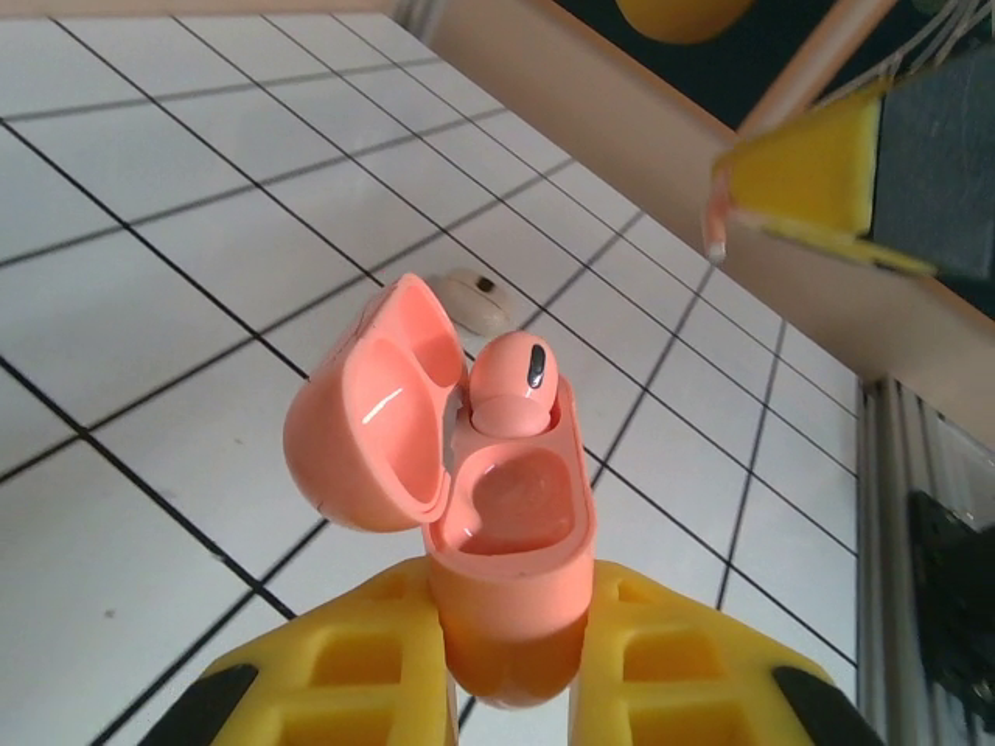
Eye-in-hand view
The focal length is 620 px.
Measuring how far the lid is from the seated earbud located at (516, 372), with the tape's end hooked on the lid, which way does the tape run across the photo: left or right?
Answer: Right.
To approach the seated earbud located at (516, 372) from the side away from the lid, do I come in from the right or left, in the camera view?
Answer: Right.
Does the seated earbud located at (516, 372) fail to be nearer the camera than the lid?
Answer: Yes.
